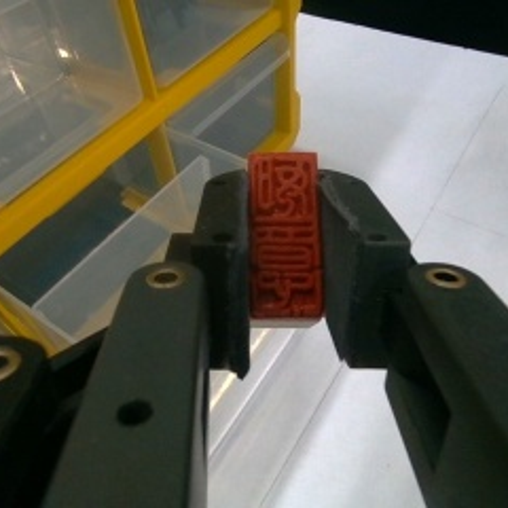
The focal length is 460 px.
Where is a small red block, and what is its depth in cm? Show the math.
Position in the image: (284, 229)
Endpoints: (284, 153), (287, 318)
Apparent size = sqrt((287 - 284)^2 + (318 - 153)^2) = 165 px
True size: about 4.0 cm
Depth = focal length * true size / apparent size = 460 * 4.0 / 165 = 11.2 cm
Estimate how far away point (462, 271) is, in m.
0.08
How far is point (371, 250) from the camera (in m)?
0.08
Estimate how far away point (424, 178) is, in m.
0.36
